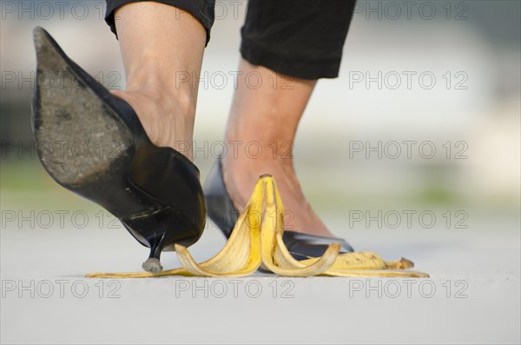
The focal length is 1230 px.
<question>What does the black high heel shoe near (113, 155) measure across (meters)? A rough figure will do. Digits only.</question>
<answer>0.08</answer>
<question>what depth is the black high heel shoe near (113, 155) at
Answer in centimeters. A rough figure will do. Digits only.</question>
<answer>97</answer>
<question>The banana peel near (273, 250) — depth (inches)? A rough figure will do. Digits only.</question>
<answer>43</answer>
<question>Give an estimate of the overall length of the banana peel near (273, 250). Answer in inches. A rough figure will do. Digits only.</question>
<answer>12</answer>
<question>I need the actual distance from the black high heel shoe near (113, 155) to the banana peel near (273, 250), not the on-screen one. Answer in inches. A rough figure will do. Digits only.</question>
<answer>7</answer>
